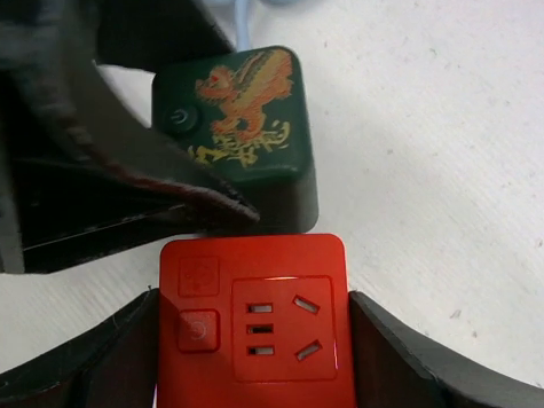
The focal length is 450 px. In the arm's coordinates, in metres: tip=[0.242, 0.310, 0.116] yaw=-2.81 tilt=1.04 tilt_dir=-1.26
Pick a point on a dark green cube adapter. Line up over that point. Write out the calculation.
Dark green cube adapter: at (234, 109)
Going straight down, the gripper lands at: (255, 303)
Error right in the picture ≈ -0.008 m
Error up in the picture ≈ 0.067 m
Picture right, in the arm's axes = (cos(yaw), sin(yaw)) = (cos(-2.81), sin(-2.81)) = (-0.946, -0.326)
Picture up, in the arm's axes = (-sin(yaw), cos(yaw)) = (0.326, -0.946)
Move = error right × picture right + error up × picture up = -0.008 × (-0.946, -0.326) + 0.067 × (0.326, -0.946) = (0.029, -0.061) m
Target = tip + move = (0.242, 0.310) + (0.029, -0.061) = (0.271, 0.249) m
Length of the move = √(0.029² + (-0.061)²) = 0.068 m
Already lined up (within 0.02 m)? 0.068 ≥ 0.02, so no
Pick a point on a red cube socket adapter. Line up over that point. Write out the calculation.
Red cube socket adapter: at (257, 351)
Going straight down, the gripper lands at: (255, 303)
Error right in the picture ≈ 0.000 m
Error up in the picture ≈ -0.015 m
Picture right, in the arm's axes = (cos(yaw), sin(yaw)) = (cos(-2.81), sin(-2.81)) = (-0.946, -0.326)
Picture up, in the arm's axes = (-sin(yaw), cos(yaw)) = (0.326, -0.946)
Move = error right × picture right + error up × picture up = 0.000 × (-0.946, -0.326) + (-0.015) × (0.326, -0.946) = (-0.005, 0.014) m
Target = tip + move = (0.242, 0.310) + (-0.005, 0.014) = (0.237, 0.324) m
Length of the move = √((-0.005)² + 0.014²) = 0.015 m
Already lined up (within 0.02 m)? 0.015 < 0.02, so yes
